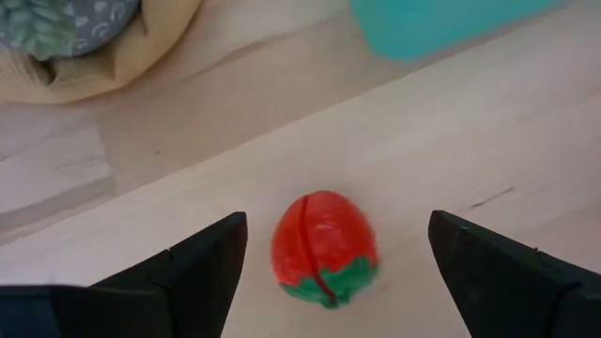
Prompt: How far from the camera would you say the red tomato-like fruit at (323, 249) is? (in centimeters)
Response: 11.7 centimeters from the camera.

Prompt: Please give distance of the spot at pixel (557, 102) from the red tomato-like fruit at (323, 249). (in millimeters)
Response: It's about 146 millimeters.

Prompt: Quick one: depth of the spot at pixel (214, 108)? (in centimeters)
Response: Around 16.6 centimeters.

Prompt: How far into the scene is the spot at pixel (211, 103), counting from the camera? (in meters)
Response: Somewhere near 0.167 meters.

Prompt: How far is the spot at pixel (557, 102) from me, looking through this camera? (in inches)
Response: It's 6.1 inches away.

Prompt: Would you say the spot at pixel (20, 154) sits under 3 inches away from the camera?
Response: nope

